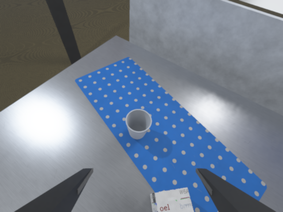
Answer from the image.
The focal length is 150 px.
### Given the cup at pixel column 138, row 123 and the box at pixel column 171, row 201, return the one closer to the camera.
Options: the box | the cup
the box

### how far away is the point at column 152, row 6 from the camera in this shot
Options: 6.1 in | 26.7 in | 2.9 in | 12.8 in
26.7 in

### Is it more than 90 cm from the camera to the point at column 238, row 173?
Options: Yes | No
No

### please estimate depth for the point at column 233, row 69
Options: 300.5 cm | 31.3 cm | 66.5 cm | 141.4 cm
66.5 cm

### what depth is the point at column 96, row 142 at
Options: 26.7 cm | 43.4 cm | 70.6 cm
43.4 cm

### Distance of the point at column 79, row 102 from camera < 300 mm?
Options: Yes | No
No

